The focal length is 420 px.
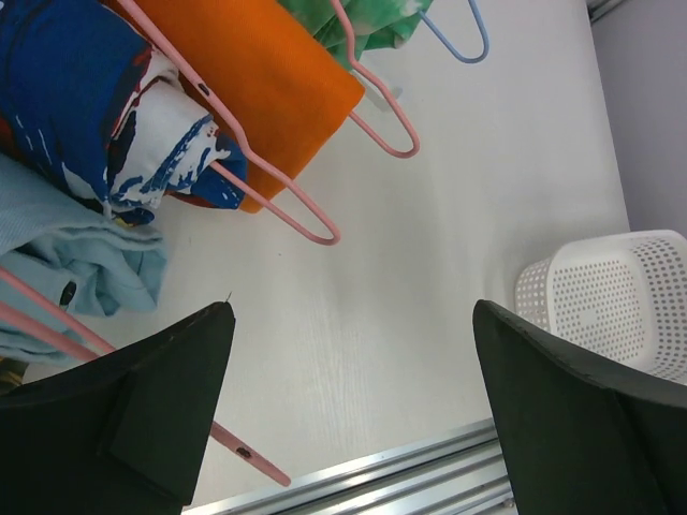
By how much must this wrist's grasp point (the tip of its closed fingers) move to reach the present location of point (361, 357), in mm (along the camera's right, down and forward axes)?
(14, 102, 359)

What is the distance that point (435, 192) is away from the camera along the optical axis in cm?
58.6

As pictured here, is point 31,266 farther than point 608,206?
No

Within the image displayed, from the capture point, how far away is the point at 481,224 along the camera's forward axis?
0.612 m

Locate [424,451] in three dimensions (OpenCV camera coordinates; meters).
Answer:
(0.095, 0.243, 0.526)

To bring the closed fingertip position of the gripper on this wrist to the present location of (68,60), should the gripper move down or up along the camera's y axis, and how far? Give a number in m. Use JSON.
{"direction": "up", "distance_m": 0.114}

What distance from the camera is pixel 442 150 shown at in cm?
60.2

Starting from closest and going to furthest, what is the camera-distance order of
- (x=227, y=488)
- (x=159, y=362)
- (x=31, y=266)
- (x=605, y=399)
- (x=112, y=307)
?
(x=605, y=399) → (x=159, y=362) → (x=31, y=266) → (x=112, y=307) → (x=227, y=488)

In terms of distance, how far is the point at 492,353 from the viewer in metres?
0.129

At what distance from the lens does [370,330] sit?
20.42 inches

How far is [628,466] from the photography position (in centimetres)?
6.4

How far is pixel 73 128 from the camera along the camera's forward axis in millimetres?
215

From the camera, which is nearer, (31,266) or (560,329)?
(31,266)

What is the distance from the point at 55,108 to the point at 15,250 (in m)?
0.098

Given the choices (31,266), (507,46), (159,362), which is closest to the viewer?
(159,362)

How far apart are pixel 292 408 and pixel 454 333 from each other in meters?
0.238

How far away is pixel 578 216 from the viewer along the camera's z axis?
70.1cm

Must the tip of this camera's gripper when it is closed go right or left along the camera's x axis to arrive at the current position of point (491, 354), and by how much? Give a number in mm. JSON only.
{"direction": "right", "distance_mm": 43}

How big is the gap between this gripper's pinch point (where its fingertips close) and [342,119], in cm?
15.7

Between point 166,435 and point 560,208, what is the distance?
0.716 m

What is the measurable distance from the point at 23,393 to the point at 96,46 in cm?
19.7

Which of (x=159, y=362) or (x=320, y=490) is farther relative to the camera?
(x=320, y=490)

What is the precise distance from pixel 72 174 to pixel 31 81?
6.3cm

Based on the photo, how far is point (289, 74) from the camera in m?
0.255

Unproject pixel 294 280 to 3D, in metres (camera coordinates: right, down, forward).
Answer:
(-0.063, 0.026, 0.489)

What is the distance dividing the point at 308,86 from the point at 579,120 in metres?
0.659

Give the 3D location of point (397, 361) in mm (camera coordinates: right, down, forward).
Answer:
(61, 129, 528)
